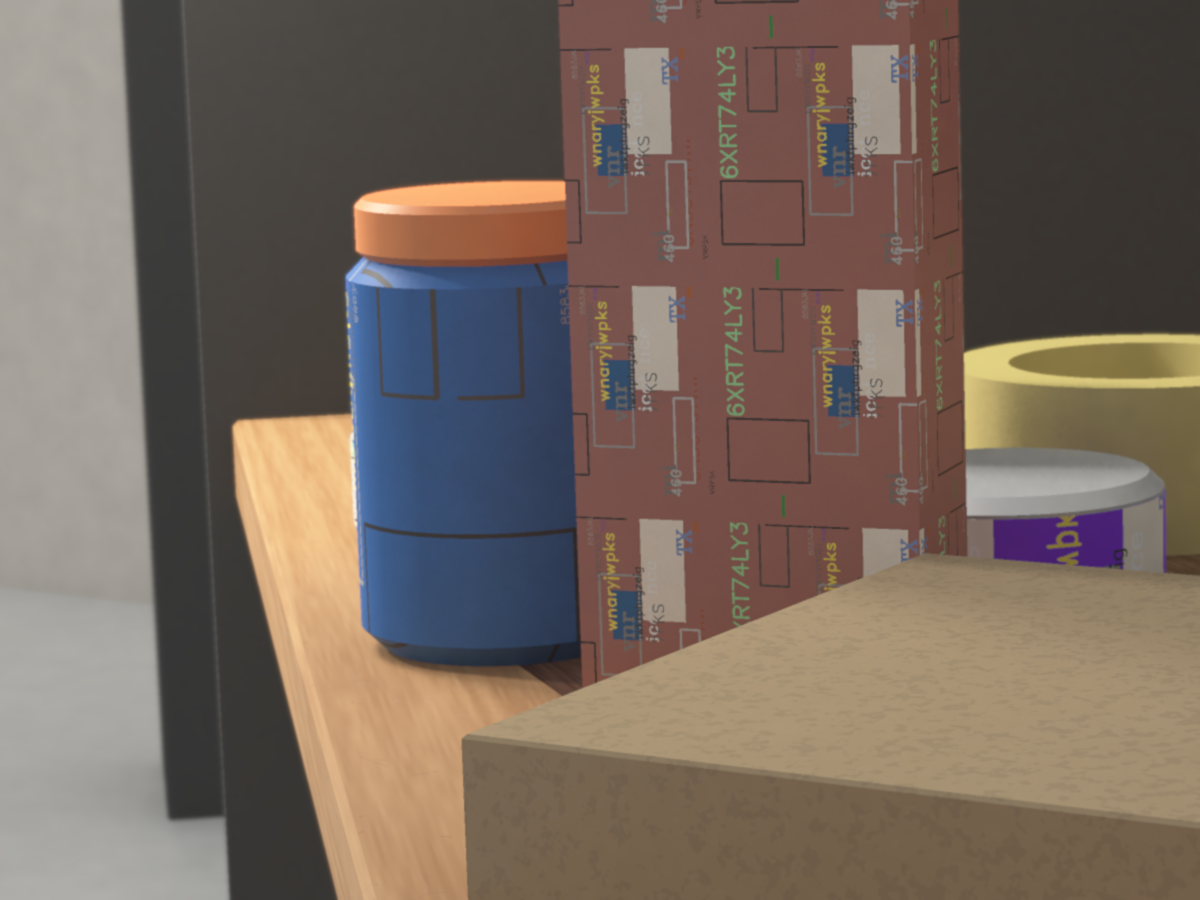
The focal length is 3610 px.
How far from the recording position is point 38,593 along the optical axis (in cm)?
522.0

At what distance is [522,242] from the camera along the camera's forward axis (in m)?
0.888

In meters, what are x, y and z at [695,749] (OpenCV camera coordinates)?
(0.017, 0.052, 0.629)

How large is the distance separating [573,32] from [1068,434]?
10.38 inches

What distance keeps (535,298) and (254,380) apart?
451 mm

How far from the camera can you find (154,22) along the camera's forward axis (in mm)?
3806

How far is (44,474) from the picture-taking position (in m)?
5.189

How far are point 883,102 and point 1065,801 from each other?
24.2cm

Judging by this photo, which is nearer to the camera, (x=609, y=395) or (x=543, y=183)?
(x=609, y=395)

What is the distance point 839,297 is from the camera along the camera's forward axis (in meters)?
0.799

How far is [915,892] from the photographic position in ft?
1.971

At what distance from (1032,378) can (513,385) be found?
8.10 inches

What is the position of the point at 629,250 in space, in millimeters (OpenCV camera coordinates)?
(7, -45, 817)

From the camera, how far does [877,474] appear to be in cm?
80.3

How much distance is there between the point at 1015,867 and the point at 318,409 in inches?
30.06

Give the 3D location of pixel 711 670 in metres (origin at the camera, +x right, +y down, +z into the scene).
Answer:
(0.021, 0.042, 0.689)

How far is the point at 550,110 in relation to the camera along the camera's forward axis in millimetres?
1324

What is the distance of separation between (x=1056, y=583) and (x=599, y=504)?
0.121 meters

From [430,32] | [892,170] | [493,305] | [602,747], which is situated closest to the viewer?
[602,747]

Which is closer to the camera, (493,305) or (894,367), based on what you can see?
(894,367)

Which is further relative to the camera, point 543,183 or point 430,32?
point 430,32

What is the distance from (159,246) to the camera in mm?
3843

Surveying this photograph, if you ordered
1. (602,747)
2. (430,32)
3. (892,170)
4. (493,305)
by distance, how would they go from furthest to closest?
(430,32) > (493,305) > (892,170) > (602,747)
